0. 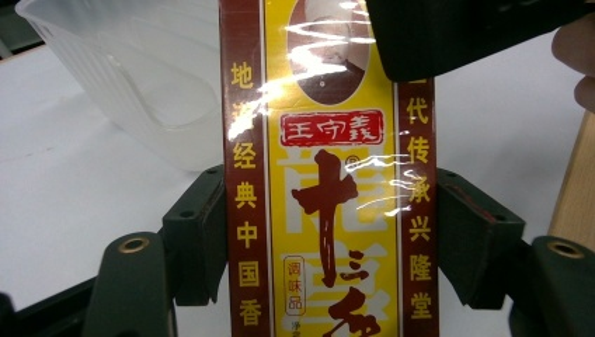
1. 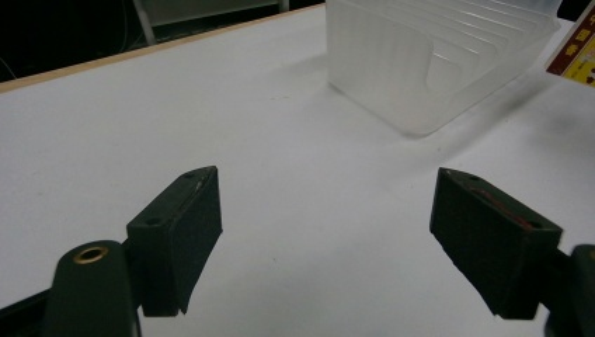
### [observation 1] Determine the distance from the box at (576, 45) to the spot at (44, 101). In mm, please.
487 mm

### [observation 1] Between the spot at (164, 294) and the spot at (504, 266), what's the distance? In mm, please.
79 mm

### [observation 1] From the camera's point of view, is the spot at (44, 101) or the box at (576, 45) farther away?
the spot at (44, 101)

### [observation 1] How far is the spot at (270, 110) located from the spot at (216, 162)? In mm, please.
81 mm

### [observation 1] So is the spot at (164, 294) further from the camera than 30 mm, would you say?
yep

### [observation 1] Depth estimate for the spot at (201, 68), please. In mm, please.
357 mm

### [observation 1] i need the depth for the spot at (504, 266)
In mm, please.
71 mm

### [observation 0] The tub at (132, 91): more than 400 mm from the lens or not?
nope

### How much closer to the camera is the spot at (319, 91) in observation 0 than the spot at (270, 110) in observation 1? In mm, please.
220 mm

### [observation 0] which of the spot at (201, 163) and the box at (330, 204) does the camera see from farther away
the spot at (201, 163)

